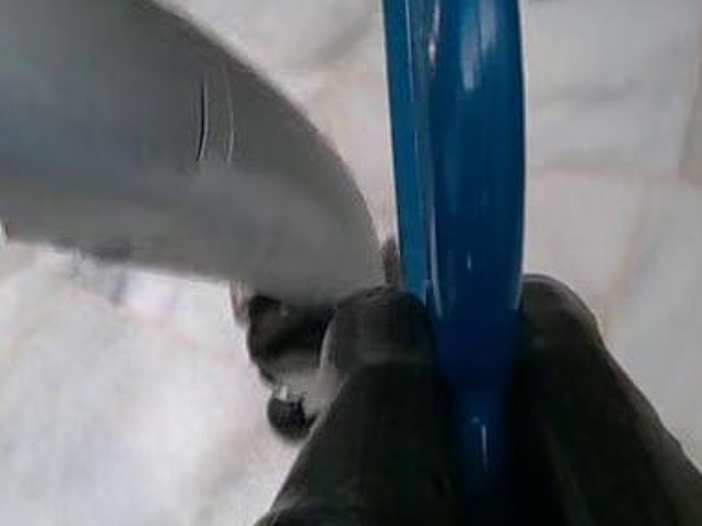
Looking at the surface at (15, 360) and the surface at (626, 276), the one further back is the surface at (15, 360).
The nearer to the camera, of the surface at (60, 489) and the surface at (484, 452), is the surface at (484, 452).
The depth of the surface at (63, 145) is 202 mm.
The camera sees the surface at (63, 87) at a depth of 197 mm.
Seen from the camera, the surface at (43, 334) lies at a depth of 921 mm.
